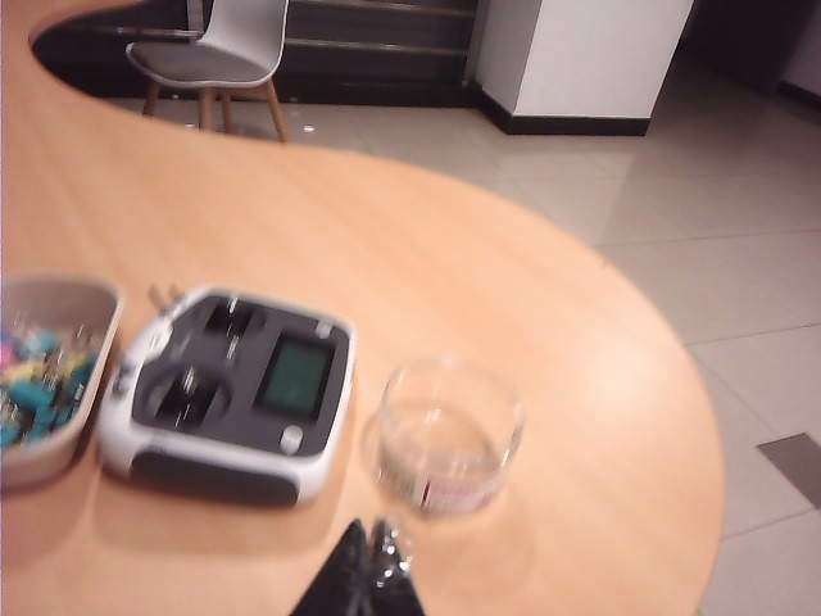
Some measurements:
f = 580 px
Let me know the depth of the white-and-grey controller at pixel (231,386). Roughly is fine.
39 centimetres

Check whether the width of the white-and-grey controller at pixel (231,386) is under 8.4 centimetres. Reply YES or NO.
NO

